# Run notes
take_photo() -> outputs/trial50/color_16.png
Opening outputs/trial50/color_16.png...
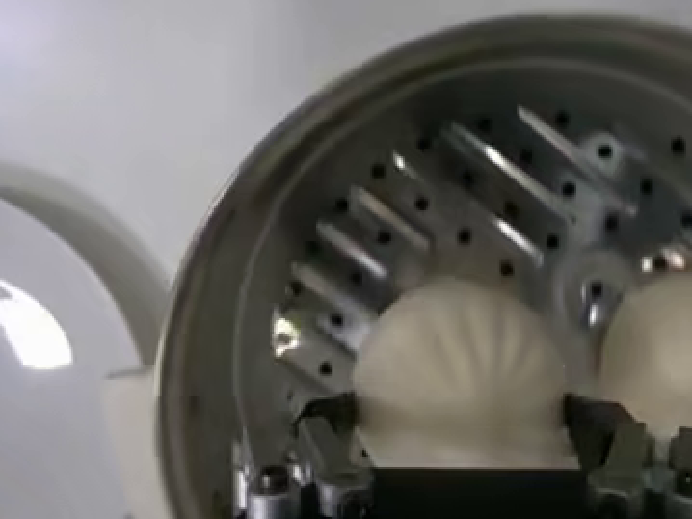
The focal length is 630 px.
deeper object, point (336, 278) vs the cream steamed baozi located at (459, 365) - Point (336, 278)
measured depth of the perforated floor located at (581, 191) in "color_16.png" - 27.8 cm
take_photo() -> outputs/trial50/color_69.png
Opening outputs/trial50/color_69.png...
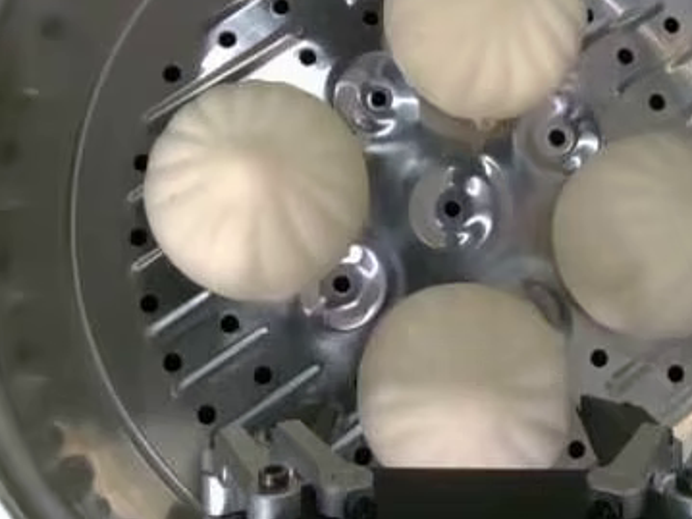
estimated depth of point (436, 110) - 24.4 cm
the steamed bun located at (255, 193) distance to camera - 19.7 cm
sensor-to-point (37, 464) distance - 17.7 cm
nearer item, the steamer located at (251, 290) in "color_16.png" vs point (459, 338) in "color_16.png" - Point (459, 338) in "color_16.png"
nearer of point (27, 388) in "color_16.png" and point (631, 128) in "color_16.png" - Point (631, 128) in "color_16.png"
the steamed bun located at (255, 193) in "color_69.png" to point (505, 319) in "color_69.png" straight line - 10.1 cm
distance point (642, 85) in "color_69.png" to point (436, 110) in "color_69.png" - 8.5 cm
